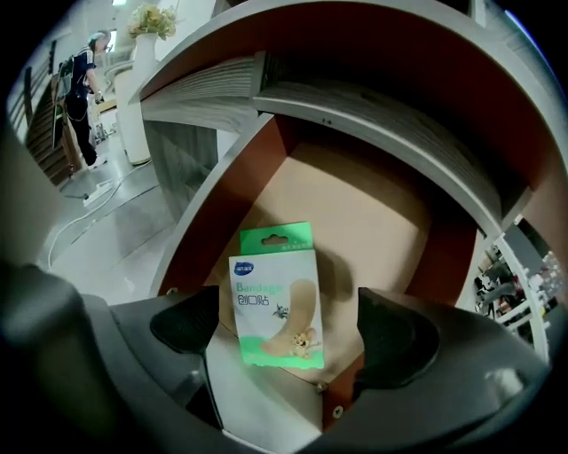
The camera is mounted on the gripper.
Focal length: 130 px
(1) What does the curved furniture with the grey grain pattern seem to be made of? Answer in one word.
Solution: Wood
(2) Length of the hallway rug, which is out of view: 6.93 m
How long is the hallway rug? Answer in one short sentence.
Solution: The hallway rug is 6.93 m long.
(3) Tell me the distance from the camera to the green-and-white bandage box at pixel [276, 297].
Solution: 97 mm
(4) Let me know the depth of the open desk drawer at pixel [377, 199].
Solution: 115 mm
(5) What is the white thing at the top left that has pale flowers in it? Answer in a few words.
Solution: A white flower vase
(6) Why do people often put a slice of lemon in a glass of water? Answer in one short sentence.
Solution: They add it to give the water a fresh, tangy flavour.
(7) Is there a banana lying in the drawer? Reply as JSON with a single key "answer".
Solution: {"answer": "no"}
